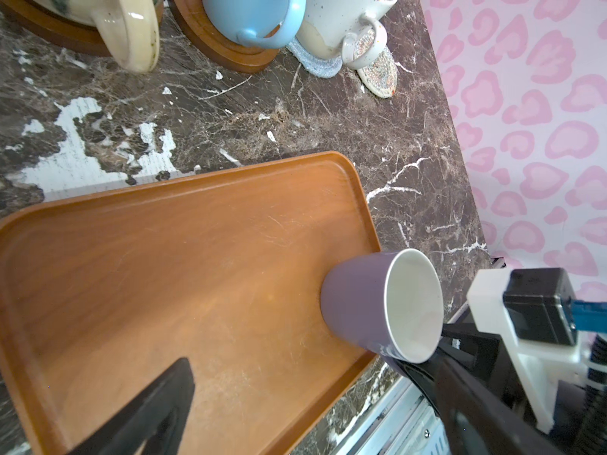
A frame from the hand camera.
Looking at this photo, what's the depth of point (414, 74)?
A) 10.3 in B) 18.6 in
B) 18.6 in
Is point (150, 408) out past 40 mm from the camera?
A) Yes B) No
A) Yes
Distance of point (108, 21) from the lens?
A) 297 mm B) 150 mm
B) 150 mm
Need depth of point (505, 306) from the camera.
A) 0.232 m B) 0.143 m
B) 0.143 m
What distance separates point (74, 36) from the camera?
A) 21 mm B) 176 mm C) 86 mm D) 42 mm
B) 176 mm
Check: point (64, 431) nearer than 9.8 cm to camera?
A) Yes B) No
B) No
